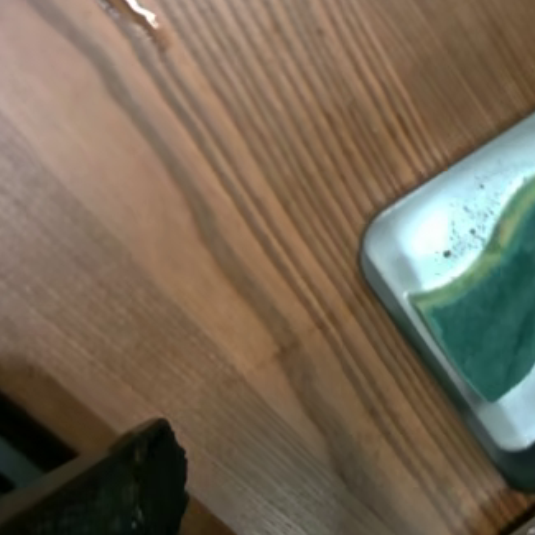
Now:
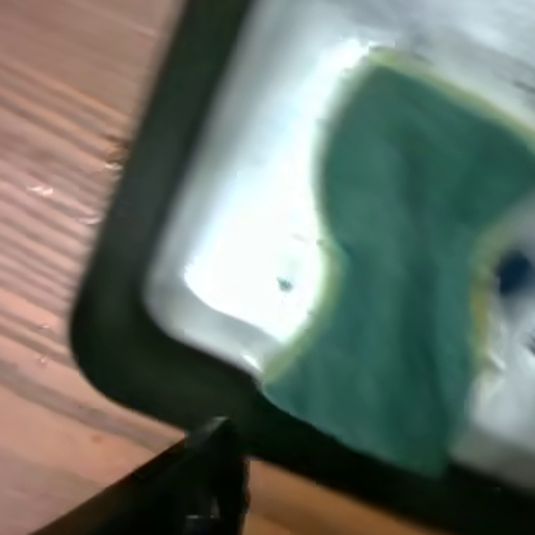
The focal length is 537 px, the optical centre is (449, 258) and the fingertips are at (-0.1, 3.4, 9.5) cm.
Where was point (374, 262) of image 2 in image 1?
out of view
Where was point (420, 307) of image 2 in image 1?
out of view
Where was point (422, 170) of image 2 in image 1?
out of view
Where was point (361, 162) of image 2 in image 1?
out of view
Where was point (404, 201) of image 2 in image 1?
out of view
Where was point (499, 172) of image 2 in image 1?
out of view
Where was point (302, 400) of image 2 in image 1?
[446, 326]
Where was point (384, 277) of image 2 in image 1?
out of view
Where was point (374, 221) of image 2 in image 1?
out of view
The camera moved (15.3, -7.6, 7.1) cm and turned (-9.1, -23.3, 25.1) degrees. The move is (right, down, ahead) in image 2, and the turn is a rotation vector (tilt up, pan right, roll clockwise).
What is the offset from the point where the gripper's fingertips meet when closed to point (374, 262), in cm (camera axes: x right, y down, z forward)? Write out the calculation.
In image 1: out of view, so can't triangulate
Estimated depth: about 15.6 cm
Right of the camera = (x - centre x) * depth / focal length = (374 - 449) * 15.6 / 537 = -2.2 cm
Down from the camera = (y - centre y) * depth / focal length = (262 - 258) * 15.6 / 537 = 0.1 cm
From the fingertips = (right, down, depth) - fingertips = (-2.2, 0.1, 15.6) - (-0.1, 3.4, 9.5) = (-2.1, -3.3, 6.1) cm
Is that point where the fingertips would close? no
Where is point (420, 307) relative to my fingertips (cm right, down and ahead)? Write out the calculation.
In image 1: out of view, so can't triangulate
Estimated depth: about 15.9 cm
Right of the camera = (x - centre x) * depth / focal length = (420 - 449) * 15.9 / 537 = -0.9 cm
Down from the camera = (y - centre y) * depth / focal length = (307 - 258) * 15.9 / 537 = 1.5 cm
From the fingertips = (right, down, depth) - fingertips = (-0.9, 1.5, 15.9) - (-0.1, 3.4, 9.5) = (-0.8, -1.9, 6.4) cm
Is that point where the fingertips would close? no
